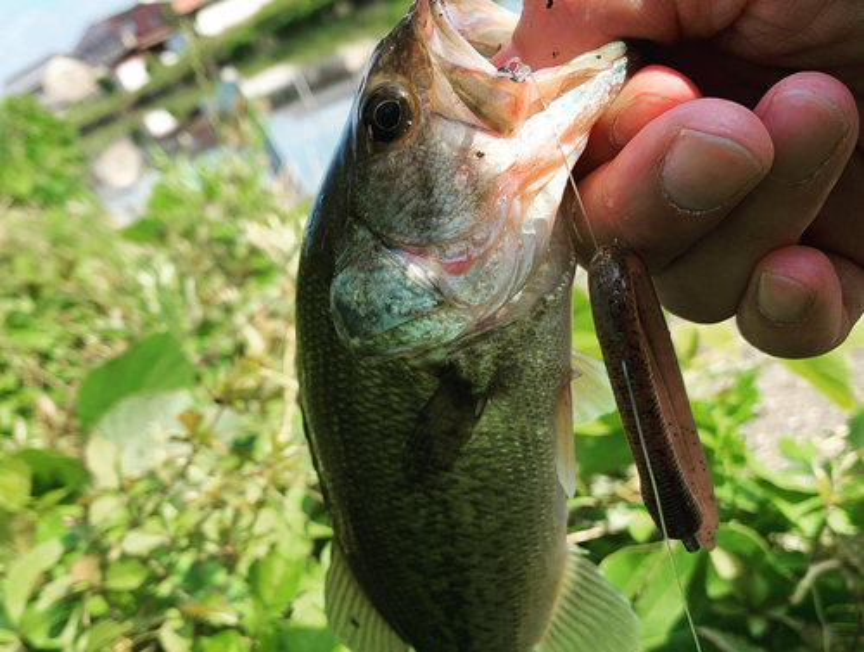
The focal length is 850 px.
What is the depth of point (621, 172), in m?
0.24
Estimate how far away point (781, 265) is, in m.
0.27
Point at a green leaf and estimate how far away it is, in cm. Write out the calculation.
Position in the image: (133, 377)
Endpoints: (78, 405), (182, 351)
Apparent size = √((182 − 78)² + (405 − 351)²) = 117 px
Physical size ≈ 6.0 cm
Distance = focal length × physical size / apparent size = 850 × 6.0 / 117 = 43.6 cm
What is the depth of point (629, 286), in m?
0.21
